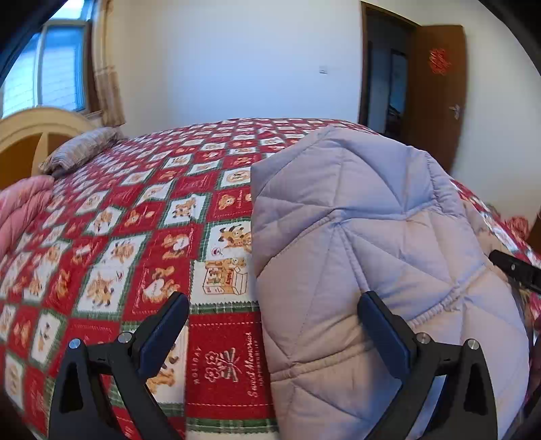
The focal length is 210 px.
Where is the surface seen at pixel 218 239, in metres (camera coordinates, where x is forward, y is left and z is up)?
(0.259, 0.069, -0.008)

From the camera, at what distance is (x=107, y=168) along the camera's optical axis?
569 mm

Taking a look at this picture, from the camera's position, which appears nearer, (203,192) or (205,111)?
(203,192)

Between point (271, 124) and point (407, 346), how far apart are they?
1.060m

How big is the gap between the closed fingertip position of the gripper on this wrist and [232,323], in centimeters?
6.9

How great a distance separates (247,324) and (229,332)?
0.018 meters

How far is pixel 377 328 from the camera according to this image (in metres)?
0.079

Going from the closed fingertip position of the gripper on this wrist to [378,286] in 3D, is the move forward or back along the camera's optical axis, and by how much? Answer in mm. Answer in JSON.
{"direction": "back", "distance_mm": 26}

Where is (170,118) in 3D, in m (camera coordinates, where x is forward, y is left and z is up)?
(1.678, 1.019, 1.147)

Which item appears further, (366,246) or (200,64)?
(200,64)

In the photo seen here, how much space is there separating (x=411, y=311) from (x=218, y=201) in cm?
30.8

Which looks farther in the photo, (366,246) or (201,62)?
(201,62)

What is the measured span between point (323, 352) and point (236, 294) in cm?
11.9

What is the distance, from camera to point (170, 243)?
0.259 meters

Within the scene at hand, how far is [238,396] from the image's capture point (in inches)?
4.58

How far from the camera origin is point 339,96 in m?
1.745

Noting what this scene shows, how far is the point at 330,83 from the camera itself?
5.447ft

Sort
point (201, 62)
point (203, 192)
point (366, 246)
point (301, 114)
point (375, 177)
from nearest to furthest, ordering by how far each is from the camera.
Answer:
point (366, 246) < point (375, 177) < point (203, 192) < point (201, 62) < point (301, 114)

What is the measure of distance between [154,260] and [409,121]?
2905mm

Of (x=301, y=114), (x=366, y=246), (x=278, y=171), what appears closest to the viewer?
(x=366, y=246)

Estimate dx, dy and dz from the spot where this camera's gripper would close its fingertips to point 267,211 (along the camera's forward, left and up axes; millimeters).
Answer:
(24, 3, 51)

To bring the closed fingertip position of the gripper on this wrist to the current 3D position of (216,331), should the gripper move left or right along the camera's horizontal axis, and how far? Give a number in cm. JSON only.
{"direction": "left", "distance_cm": 4.8}

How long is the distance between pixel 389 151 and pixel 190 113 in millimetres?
2103

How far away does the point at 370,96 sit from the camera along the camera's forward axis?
297.8cm

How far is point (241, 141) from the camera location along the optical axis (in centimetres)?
64.7

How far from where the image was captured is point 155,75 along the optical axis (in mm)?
1347

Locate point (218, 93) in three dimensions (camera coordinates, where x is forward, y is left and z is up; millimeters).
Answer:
(1620, 513, 1338)
